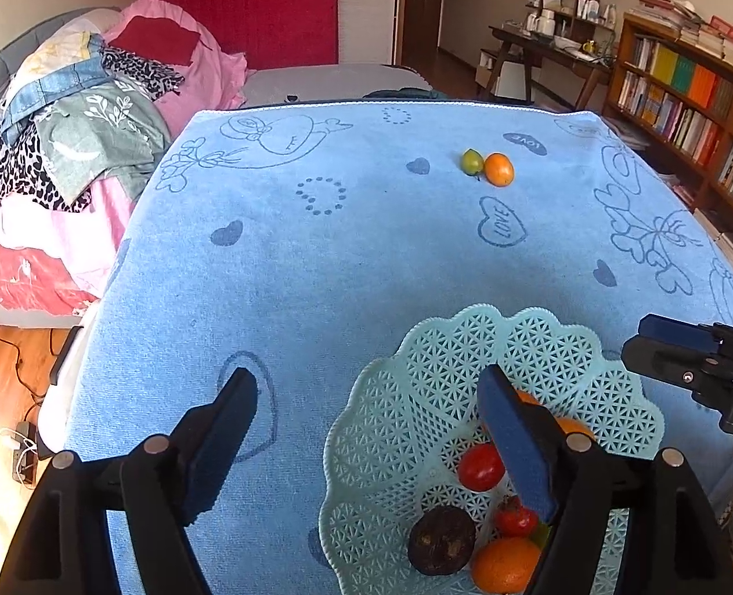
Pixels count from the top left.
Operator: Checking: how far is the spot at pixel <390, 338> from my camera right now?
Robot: 26 cm
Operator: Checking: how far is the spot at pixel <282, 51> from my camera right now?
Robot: 242 cm
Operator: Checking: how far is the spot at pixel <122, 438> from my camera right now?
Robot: 19 cm
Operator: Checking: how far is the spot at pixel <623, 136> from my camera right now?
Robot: 137 cm
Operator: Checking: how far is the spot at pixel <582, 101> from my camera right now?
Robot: 147 cm
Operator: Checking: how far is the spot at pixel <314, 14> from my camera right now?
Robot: 224 cm
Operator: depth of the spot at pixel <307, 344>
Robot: 25 cm
